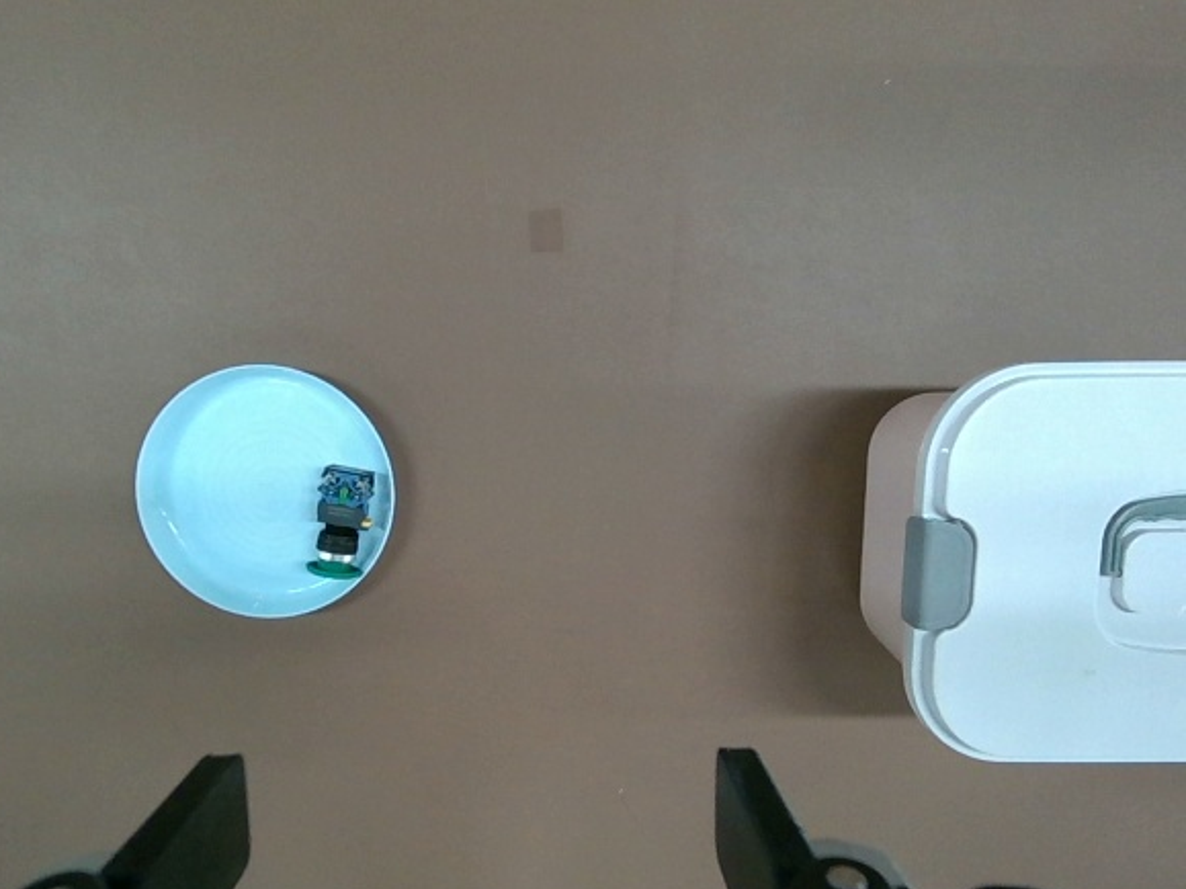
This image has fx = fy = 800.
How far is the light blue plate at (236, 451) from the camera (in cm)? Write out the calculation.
Actual size ≈ 18.3 cm
Opposite edges: (264, 365), (264, 617)
Size in pixels = 617 - 365 = 252 px
Distance from the camera = focal length · actual size / size in pixels = 800 · 18.3 / 252 = 58.1 cm
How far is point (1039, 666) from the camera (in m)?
0.449
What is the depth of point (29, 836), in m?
0.613
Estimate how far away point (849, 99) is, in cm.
55.5
